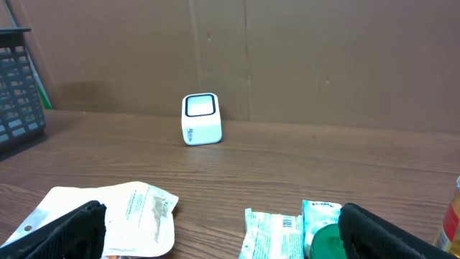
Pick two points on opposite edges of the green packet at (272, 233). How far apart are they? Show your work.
Actual size: about 6.7 cm
Edges: (246, 233), (302, 233)
Apparent size = 302 - 246 = 56 px
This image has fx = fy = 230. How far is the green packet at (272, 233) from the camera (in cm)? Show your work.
Distance = focal length * actual size / apparent size = 230 * 6.7 / 56 = 27.5 cm
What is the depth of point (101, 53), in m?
0.744
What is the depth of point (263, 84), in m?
0.602
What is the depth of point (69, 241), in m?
0.074
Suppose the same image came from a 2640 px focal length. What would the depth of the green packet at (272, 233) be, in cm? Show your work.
Distance = focal length * actual size / apparent size = 2640 * 6.7 / 56 = 315.9 cm
